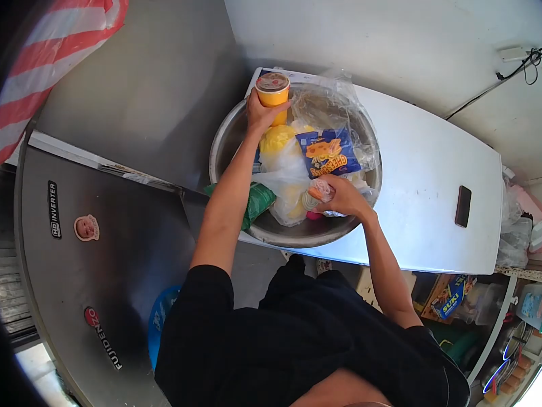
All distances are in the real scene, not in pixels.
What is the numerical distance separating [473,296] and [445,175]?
0.989m

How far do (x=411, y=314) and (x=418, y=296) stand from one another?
1651 millimetres

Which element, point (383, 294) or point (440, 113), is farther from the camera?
point (440, 113)

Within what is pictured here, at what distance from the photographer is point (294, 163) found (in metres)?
0.521

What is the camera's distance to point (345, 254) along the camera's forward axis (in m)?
0.629

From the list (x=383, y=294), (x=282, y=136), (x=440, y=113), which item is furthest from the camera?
(x=440, y=113)

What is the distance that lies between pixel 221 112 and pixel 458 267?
3.681 feet

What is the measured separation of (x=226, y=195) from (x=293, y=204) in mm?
206

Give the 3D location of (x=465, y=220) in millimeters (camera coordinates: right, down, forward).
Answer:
(762, 66, 552)

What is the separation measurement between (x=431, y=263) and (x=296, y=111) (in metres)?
0.711

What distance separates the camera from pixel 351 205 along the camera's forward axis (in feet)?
1.348

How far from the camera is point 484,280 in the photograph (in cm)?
73.2

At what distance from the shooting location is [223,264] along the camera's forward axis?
28.9cm

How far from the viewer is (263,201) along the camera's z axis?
53.3cm

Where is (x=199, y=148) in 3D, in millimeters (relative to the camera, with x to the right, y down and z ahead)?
(-237, -178, 637)

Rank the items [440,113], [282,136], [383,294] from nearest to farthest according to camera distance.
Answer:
1. [383,294]
2. [282,136]
3. [440,113]

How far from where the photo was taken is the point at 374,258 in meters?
0.387

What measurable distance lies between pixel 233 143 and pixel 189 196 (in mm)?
221

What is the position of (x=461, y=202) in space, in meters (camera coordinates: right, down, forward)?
(0.745, -0.007, 0.561)

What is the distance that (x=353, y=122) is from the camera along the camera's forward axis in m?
0.425

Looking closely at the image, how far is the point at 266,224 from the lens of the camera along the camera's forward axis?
23.23 inches

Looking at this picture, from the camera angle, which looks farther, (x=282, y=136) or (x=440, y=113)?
(x=440, y=113)
